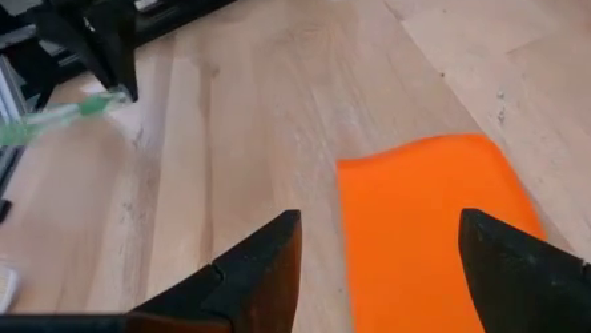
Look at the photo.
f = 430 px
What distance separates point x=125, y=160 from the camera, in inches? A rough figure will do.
16in
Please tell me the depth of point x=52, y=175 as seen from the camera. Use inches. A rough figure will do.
17in
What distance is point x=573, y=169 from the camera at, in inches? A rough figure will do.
8in
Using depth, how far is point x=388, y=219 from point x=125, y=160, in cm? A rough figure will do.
26cm
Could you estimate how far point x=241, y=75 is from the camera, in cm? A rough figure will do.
42cm
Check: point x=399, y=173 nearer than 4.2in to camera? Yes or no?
no
